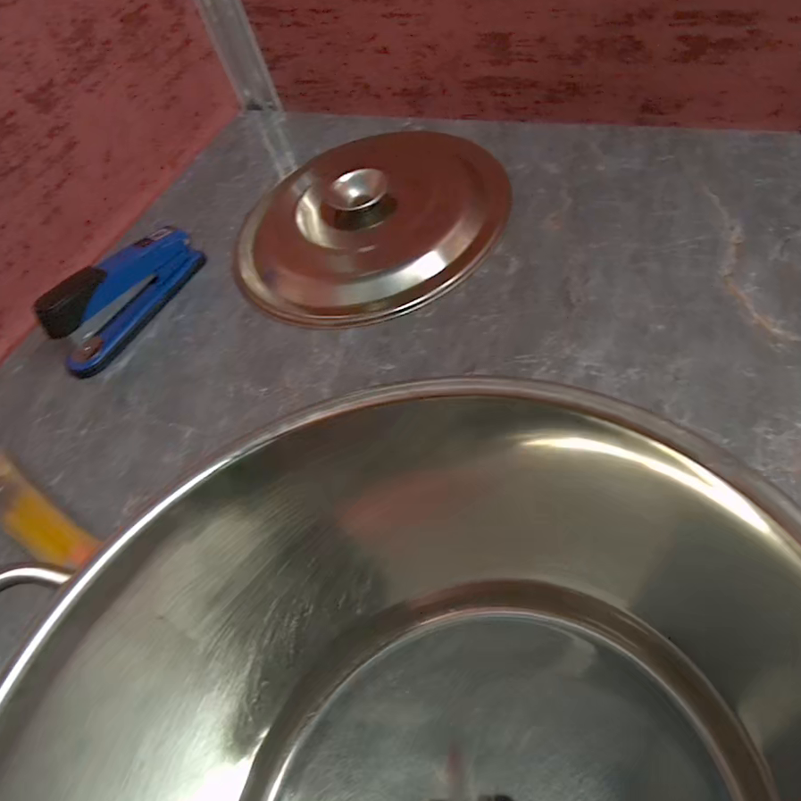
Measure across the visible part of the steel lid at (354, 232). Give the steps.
Physical size ≈ 26.2 cm
Edges: (235, 266), (510, 190)
Size in the image = √((510 - 235)² + (266 - 190)²) = 285 px
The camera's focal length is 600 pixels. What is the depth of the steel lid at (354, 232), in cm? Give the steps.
Depth = focal length × physical size / size in the image = 600 × 26.2 / 285 = 55.2 cm
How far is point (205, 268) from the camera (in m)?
0.574
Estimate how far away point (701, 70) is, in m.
0.584
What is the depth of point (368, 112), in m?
0.759
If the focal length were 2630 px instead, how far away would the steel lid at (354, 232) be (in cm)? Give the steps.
Depth = focal length × physical size / size in the image = 2630 × 26.2 / 285 = 241.8 cm
